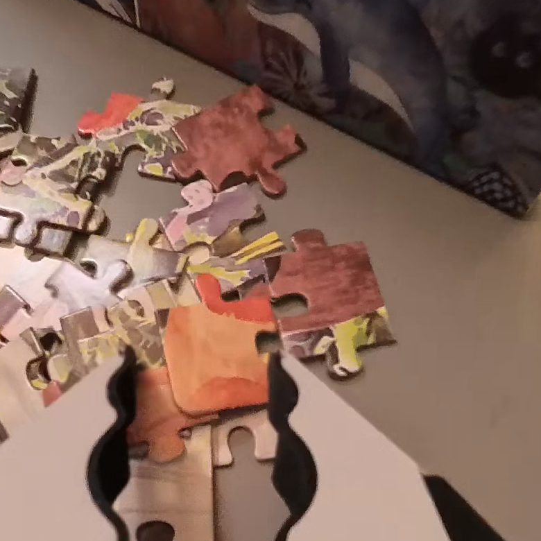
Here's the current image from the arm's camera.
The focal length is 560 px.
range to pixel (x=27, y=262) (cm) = 18
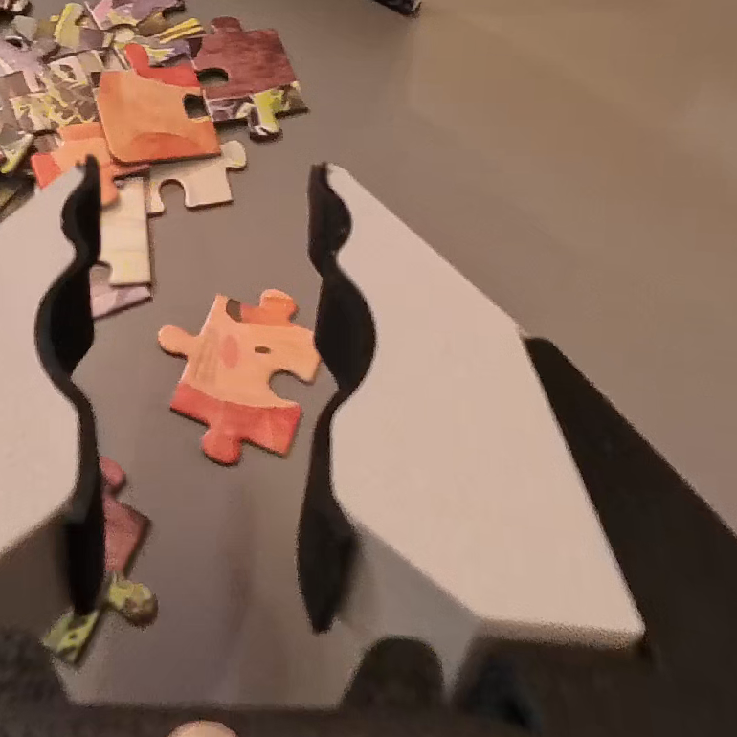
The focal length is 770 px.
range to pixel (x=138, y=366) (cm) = 19
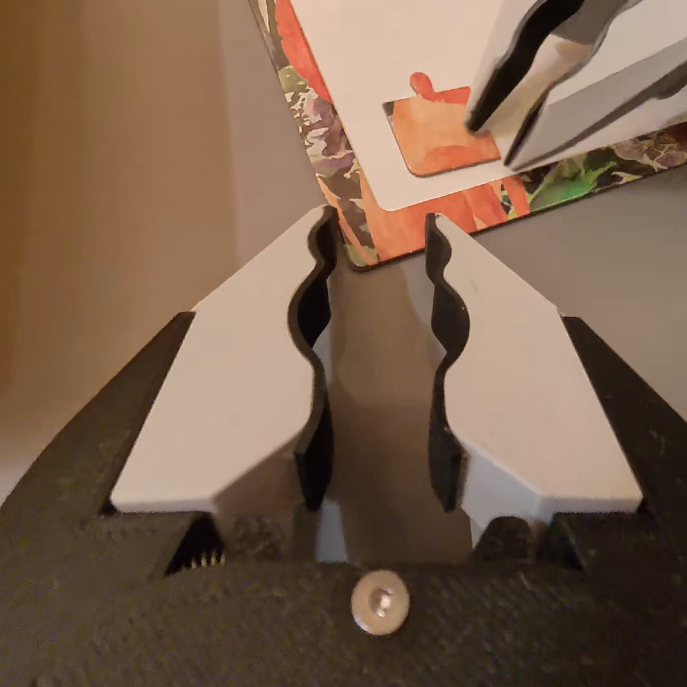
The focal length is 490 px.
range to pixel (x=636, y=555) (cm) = 6
